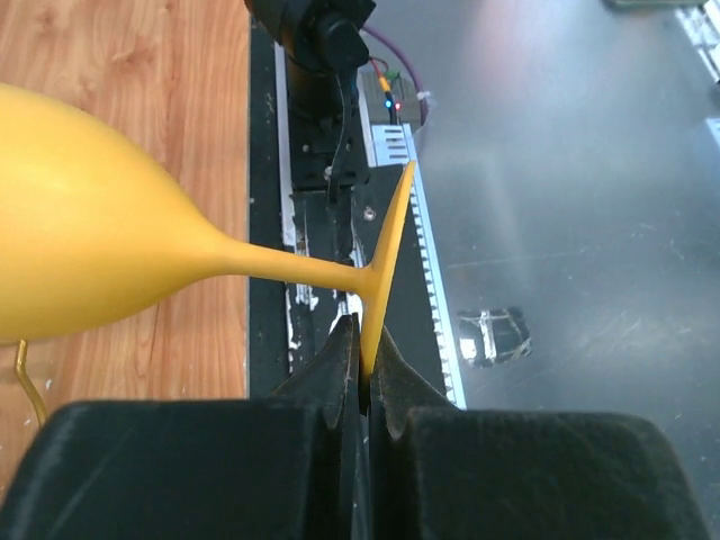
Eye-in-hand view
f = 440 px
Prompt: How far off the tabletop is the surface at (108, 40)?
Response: Its height is 0.0 cm.

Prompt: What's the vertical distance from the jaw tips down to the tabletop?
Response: I'd estimate 18.9 cm.

